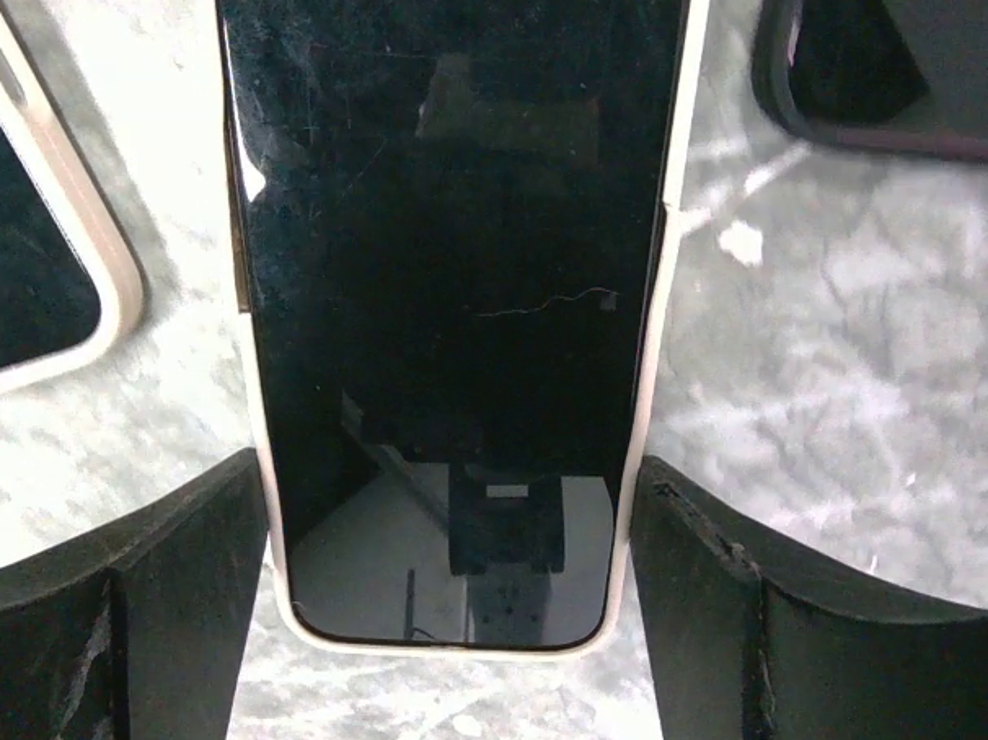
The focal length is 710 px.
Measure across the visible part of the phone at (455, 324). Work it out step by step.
Actual size ≈ 7.2 cm
Endpoints: (242, 324), (661, 324)
Size in the image = 661 - 242 = 419 px
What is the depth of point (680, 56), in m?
0.104
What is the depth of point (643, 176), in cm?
11.0
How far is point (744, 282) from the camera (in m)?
0.132
